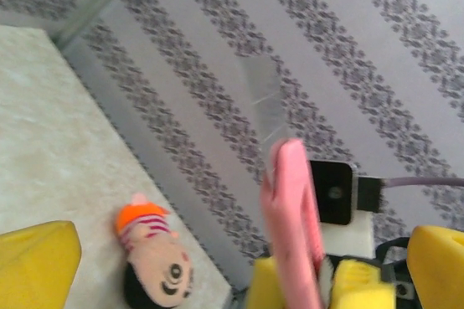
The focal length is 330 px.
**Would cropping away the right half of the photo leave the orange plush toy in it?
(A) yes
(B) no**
(A)

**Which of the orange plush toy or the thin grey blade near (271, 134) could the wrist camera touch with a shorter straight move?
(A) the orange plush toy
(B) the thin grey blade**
(B)

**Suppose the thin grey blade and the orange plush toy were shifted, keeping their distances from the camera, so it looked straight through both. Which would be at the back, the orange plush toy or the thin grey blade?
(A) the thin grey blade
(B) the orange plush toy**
(B)

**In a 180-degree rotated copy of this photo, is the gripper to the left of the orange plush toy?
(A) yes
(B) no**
(A)

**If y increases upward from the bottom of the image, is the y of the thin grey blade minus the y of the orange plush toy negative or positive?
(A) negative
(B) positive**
(B)

